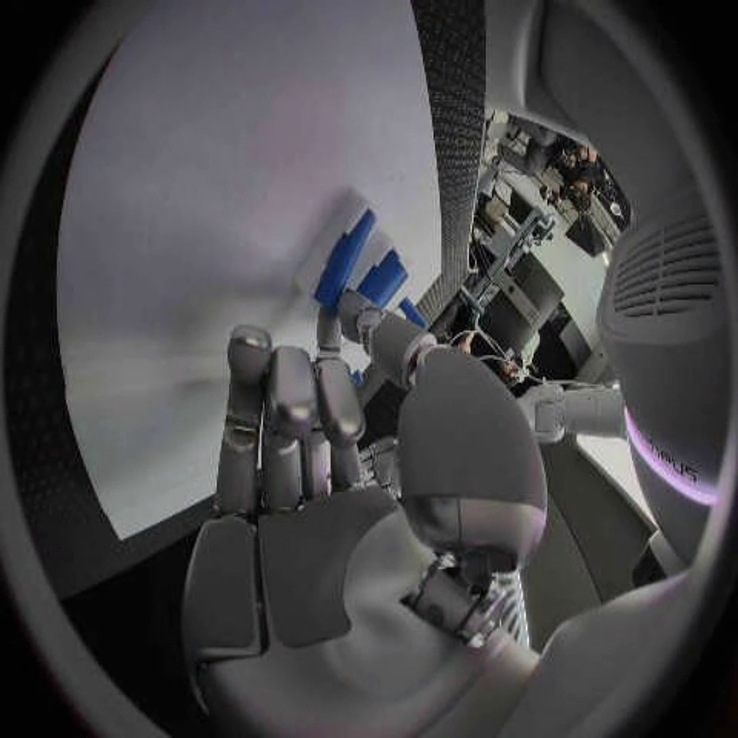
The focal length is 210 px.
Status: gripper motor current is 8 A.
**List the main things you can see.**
Robotic hand, blue and white objects, pale flat surface, grey robot parts, cluttered background

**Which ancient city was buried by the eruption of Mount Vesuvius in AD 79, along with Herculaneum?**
Pompeii was buried by that eruption.

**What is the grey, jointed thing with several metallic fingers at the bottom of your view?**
It is a robotic hand.

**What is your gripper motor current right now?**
My gripper motor current is 8 A.

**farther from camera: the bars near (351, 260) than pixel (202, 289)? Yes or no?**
Yes

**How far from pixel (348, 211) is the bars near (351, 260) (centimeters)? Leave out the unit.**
2.3

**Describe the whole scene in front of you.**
A grey robotic hand reaches toward some blue and white objects by a large pale surface with dark edges. On the right is a smooth grey robot part with slots and a glowing purple strip. A cluttered room with equipment shows in the background.

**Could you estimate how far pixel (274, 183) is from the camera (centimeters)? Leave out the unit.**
6.4

